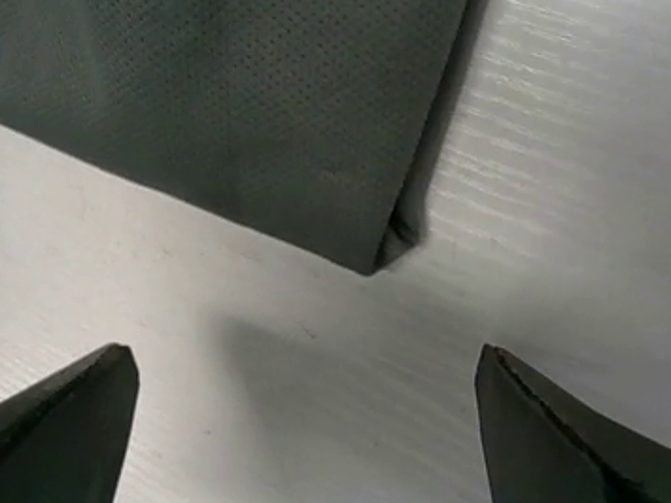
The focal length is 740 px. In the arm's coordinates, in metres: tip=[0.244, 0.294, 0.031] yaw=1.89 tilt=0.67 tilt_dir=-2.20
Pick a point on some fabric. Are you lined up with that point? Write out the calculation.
Fabric: pixel (212, 6)
Going straight down, the gripper lands at: (345, 328)
Gap right in the image: about -0.022 m
Gap up in the image: about 0.068 m
Image right, in the arm's axes = (cos(yaw), sin(yaw)) = (cos(1.89), sin(1.89)) = (-0.314, 0.949)
Image up, in the arm's axes = (-sin(yaw), cos(yaw)) = (-0.949, -0.314)
Move = gap right * image right + gap up * image up = -0.022 * (-0.314, 0.949) + 0.068 * (-0.949, -0.314) = (-0.058, -0.042) m
Goal = tip + move = (0.244, 0.294) + (-0.058, -0.042) = (0.186, 0.252) m
Length of the move = sqrt((-0.058)^2 + (-0.042)^2) = 0.072 m
Lined up (within 0.02 m)? 0.072 >= 0.02, so no
